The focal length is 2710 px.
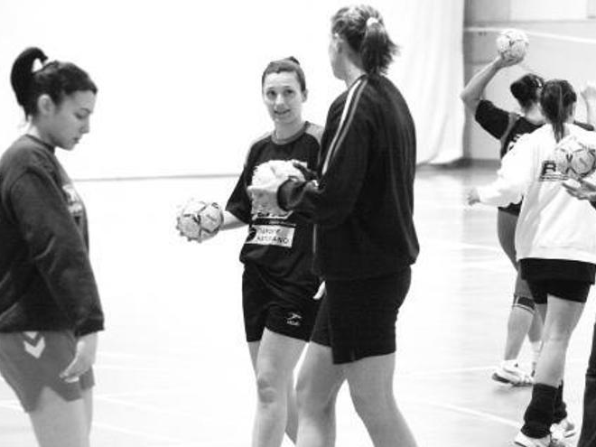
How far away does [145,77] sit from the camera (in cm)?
4592

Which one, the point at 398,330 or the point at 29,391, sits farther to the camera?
the point at 398,330

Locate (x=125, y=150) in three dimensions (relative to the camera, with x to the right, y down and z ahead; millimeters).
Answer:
(-2927, -1238, 45833)

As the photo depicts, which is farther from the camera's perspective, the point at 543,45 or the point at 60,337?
the point at 543,45

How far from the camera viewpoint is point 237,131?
48.3m

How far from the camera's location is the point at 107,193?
40.8 m

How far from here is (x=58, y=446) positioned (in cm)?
857

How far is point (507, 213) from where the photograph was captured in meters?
17.8

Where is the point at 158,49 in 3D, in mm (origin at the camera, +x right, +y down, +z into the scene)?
(-2369, -2960, 45985)

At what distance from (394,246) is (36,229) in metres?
2.06

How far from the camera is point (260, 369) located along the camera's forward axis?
38.0 feet

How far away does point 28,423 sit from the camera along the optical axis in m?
14.7

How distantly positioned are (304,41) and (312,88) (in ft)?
3.19

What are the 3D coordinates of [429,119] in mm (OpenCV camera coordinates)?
(2573, -2034, 53093)

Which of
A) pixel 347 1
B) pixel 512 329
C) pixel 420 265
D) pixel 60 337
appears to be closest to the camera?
pixel 60 337

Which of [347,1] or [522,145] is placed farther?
[347,1]

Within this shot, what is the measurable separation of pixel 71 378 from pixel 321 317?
7.06ft

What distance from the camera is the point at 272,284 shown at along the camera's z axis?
11.8 metres

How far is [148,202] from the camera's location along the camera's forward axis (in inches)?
1509

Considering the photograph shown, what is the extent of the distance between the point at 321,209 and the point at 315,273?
1.91 ft

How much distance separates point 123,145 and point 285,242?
112 ft

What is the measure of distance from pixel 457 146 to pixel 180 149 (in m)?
8.23

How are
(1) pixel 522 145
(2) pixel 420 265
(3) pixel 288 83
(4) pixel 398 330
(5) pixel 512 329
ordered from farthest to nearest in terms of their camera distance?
(2) pixel 420 265
(4) pixel 398 330
(5) pixel 512 329
(1) pixel 522 145
(3) pixel 288 83
